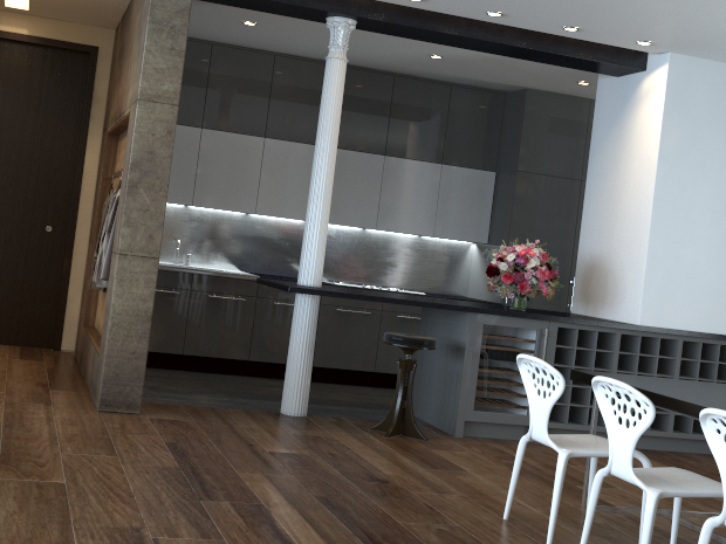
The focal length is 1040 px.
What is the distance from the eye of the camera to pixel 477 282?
10.6m

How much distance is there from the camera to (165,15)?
6.63 meters

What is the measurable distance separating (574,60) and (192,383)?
3968mm

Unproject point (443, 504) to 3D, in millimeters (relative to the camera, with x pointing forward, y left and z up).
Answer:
(5353, -402, -1177)

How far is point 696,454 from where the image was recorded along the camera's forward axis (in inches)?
322

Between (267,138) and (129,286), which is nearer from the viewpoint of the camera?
(129,286)

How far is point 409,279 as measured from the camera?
10.6m

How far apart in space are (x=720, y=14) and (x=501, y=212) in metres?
3.84

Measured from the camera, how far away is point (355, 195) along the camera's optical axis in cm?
993

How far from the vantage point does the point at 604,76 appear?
342 inches

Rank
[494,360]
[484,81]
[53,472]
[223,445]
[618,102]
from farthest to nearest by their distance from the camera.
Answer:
[484,81], [618,102], [494,360], [223,445], [53,472]

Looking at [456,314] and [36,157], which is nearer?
[456,314]

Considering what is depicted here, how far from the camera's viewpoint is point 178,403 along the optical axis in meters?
7.39

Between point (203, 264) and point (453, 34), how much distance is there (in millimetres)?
3582

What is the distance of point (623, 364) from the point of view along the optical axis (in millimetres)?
8114

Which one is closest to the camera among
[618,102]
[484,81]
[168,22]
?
[168,22]

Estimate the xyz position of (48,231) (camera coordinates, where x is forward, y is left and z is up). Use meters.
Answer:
(9.36, 2.88, 0.37)

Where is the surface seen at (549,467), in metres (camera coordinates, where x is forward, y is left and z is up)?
(6.80, -1.19, -1.25)

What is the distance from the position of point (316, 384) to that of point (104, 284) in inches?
104

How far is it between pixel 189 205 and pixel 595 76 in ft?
12.5

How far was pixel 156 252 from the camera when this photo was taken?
6.70 meters

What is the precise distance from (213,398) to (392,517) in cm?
314

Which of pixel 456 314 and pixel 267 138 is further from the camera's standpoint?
pixel 267 138
